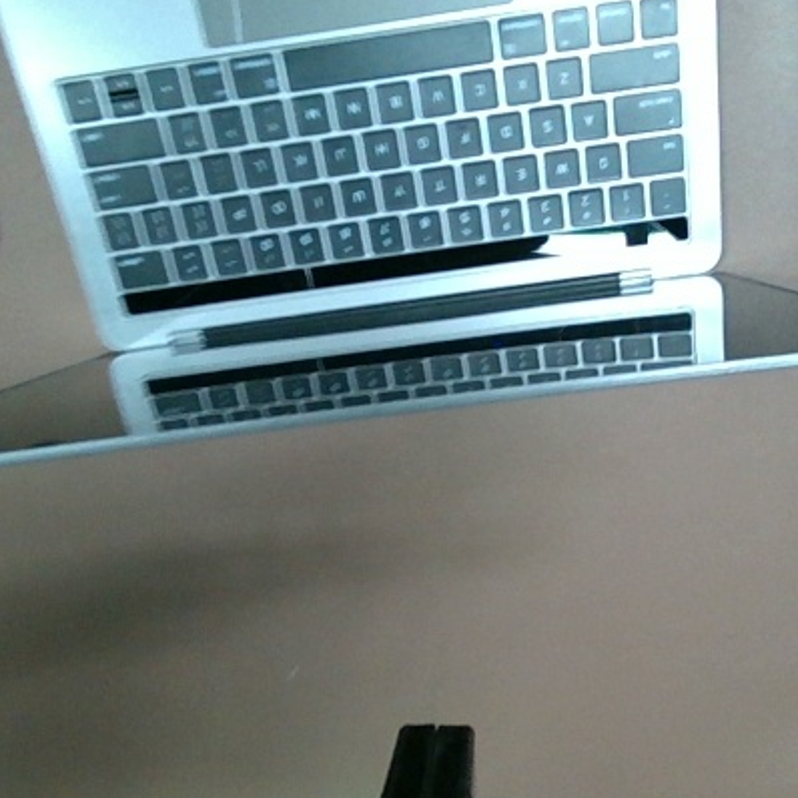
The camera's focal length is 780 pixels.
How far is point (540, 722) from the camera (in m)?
0.469
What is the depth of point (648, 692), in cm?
46.2
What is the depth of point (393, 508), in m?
0.418
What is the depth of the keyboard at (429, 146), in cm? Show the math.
Physical span ≈ 27.1 cm
Endpoints: (91, 198), (684, 107)
Span in the image = √((684 − 91)² + (198 − 107)²) = 600 px
Depth = focal length × physical span ÷ span in the image = 780 × 27.1 ÷ 600 = 35.2 cm
